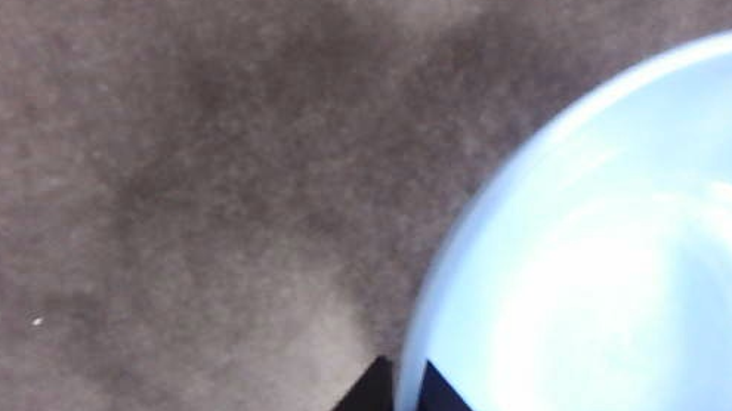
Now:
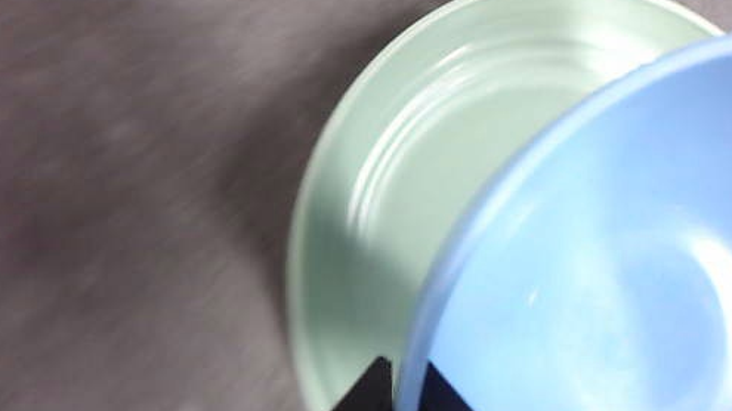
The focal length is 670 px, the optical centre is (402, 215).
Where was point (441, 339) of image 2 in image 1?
moved
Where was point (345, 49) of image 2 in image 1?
out of view
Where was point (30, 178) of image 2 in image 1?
out of view
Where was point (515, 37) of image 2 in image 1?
out of view
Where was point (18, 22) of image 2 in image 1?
out of view
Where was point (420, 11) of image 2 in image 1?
out of view
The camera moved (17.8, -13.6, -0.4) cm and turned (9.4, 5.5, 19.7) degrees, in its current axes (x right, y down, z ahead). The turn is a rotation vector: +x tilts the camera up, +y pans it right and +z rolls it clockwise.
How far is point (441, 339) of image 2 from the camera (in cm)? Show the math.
Match in image 1: it moved, so can't triangulate
Estimated depth ≈ 14.2 cm
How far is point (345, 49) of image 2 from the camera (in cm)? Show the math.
Match in image 1: out of view, so can't triangulate
Estimated depth ≈ 23.4 cm
